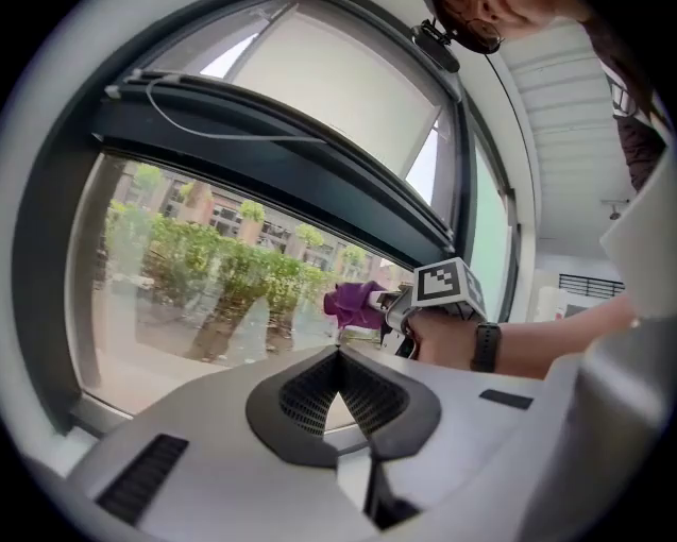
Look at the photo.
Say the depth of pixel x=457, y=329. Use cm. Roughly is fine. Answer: 16
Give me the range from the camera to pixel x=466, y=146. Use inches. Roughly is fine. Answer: 15
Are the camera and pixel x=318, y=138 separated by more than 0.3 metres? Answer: no
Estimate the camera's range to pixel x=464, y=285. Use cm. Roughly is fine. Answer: 16
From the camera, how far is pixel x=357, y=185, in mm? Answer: 240
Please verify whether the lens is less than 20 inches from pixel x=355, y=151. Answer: yes
